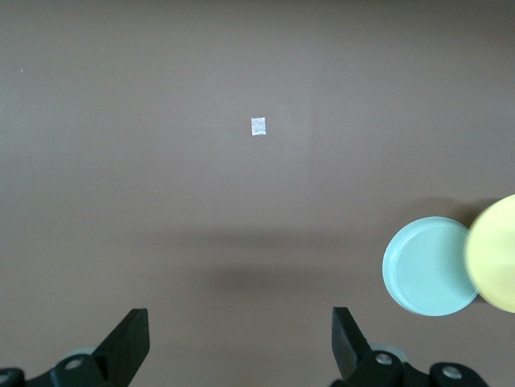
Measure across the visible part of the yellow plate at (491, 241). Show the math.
Actual size ≈ 16.0 cm
Edge pixels: (490, 207), (490, 302)
Size in pixels = 302 − 207 = 95 px
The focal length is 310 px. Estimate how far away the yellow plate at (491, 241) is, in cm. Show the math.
Depth = focal length × actual size ÷ size in pixels = 310 × 16.0 ÷ 95 = 52.2 cm
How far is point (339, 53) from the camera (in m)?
0.528
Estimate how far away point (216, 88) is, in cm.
53.7
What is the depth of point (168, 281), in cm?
56.8
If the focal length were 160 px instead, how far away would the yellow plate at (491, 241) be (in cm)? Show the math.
Depth = focal length × actual size ÷ size in pixels = 160 × 16.0 ÷ 95 = 26.9 cm
